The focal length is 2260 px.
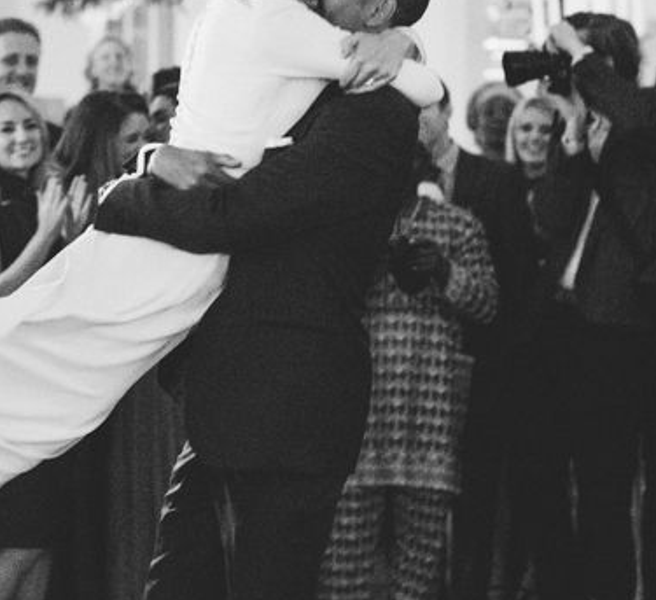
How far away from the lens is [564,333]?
6.32m

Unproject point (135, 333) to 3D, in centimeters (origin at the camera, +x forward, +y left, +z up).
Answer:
(364, 31, -5)

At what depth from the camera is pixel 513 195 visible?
6429mm

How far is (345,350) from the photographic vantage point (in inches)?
142

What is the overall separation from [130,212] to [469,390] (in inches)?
121

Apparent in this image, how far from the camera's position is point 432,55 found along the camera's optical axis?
12.8 metres

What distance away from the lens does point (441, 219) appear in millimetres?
6085

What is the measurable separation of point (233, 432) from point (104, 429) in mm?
2300

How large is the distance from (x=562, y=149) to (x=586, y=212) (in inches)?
7.7

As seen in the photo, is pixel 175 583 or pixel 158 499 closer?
pixel 175 583

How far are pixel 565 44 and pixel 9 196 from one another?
151cm

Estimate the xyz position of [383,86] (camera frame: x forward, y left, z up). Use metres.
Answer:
(3.61, -0.09, 0.34)

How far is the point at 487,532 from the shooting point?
674 cm

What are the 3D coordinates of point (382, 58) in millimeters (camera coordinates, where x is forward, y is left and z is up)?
(3569, -86, 381)

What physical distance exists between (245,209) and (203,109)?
0.66ft

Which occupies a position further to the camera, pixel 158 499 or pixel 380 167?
pixel 158 499

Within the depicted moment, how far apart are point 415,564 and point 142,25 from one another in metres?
7.31

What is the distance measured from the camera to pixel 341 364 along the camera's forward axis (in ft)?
11.8

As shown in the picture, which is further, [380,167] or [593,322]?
[593,322]

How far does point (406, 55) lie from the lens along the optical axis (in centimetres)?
383

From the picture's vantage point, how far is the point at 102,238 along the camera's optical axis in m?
3.65
